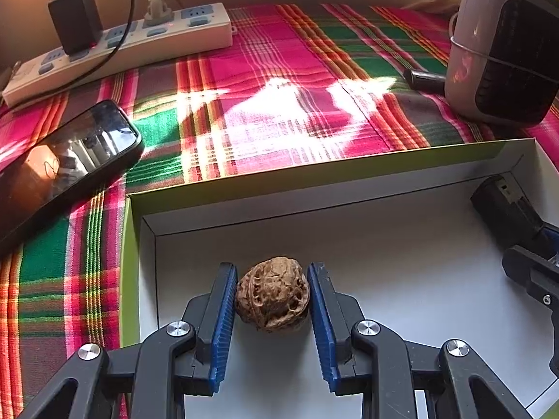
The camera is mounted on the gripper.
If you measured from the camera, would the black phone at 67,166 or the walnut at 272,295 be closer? The walnut.
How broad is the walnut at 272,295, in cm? 2.7 centimeters.
